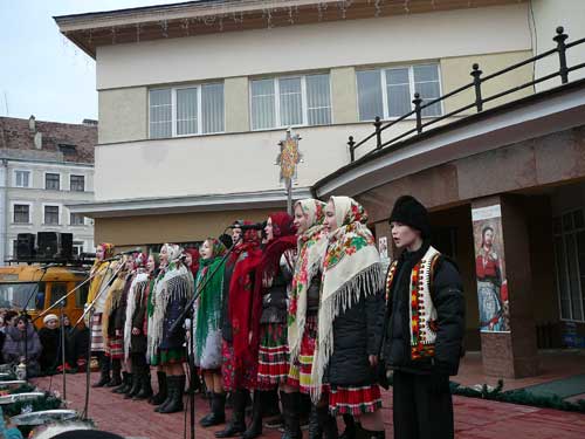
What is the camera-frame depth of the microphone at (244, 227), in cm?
554.3
